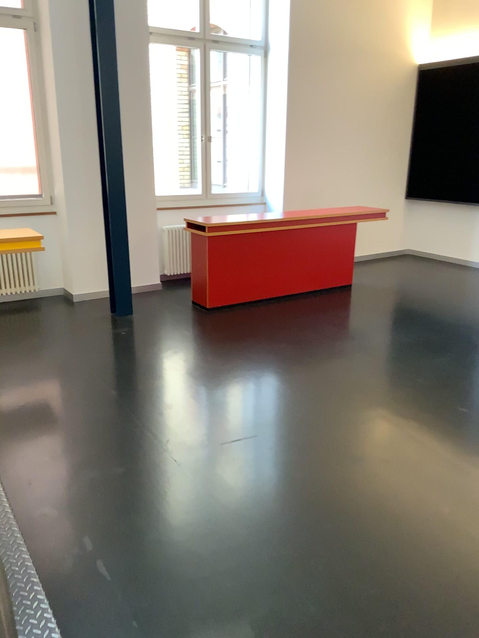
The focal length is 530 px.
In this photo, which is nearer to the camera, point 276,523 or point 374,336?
point 276,523

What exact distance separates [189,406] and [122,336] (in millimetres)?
1433

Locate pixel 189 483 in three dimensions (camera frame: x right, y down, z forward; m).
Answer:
(-0.24, 0.84, 2.58)

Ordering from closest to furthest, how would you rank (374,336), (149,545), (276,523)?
(149,545) < (276,523) < (374,336)

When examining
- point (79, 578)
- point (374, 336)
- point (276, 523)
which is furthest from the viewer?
point (374, 336)

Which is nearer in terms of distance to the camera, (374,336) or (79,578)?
(79,578)

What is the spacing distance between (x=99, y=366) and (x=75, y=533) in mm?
1841

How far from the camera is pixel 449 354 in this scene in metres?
4.27

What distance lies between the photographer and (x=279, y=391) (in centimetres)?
359

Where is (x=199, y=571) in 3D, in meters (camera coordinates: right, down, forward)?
(-0.15, 1.00, 2.05)

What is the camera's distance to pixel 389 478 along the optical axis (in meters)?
2.64

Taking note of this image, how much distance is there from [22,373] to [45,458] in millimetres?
1231

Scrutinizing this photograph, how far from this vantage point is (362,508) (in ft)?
7.93

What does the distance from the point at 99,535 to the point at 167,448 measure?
28.3 inches

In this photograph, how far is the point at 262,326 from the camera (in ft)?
16.0

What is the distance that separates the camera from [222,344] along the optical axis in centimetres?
445

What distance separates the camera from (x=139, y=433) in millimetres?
3027

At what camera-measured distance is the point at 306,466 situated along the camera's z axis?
2.74 metres

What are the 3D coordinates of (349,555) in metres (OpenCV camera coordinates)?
(0.45, 0.98, 2.13)

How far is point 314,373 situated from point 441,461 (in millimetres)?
1246

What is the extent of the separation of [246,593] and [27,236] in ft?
11.0

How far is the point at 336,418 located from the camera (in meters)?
3.23
